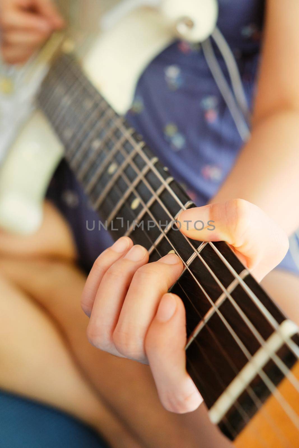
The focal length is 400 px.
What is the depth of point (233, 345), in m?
0.148
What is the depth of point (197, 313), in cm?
16.5
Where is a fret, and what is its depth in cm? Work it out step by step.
Position in the image: (217, 306)
Edge pixels: (185, 348), (245, 269)
Span in pixels = sqrt((245 - 185)^2 + (348 - 269)^2) = 99 px
Real span: about 3.9 cm
Distance = focal length * real span / span in pixels = 400 * 3.9 / 99 = 15.8 cm
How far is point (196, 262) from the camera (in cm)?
17.0
